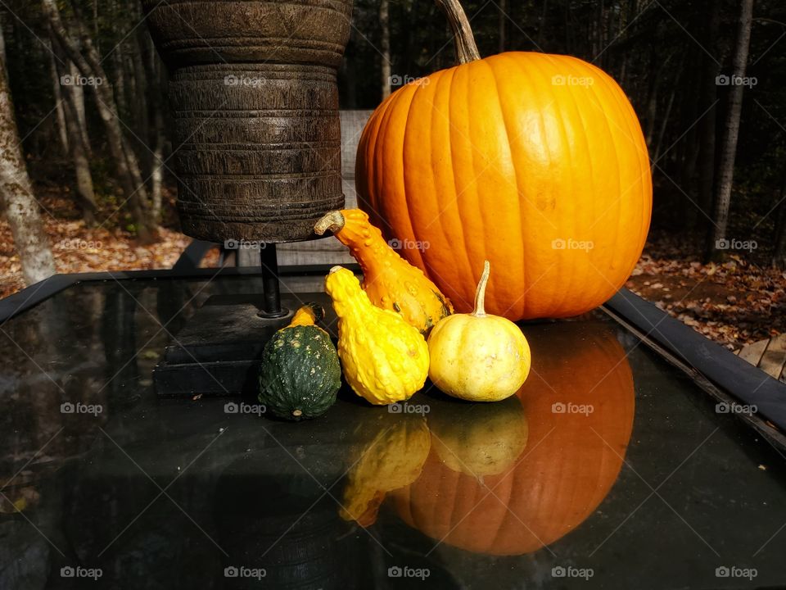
<question>How far should the jaws open to grab the yellow bumpy gourd seen at [376, 343]?</question>
<answer>0.067 meters</answer>
<question>how big is the metal stand leg lengthwise</question>
<answer>0.072 meters</answer>
<question>longest dimension the yellow bumpy gourd seen at [376, 343]</question>
<answer>0.128 meters</answer>
<question>Which one's nearer, the yellow bumpy gourd seen at [376, 343] or the metal stand leg?</question>
<answer>the yellow bumpy gourd</answer>
<question>If I drew a straight line from the yellow bumpy gourd seen at [376, 343] to the metal stand leg seen at [270, 283], how long would it be?</question>
<answer>0.173 meters</answer>
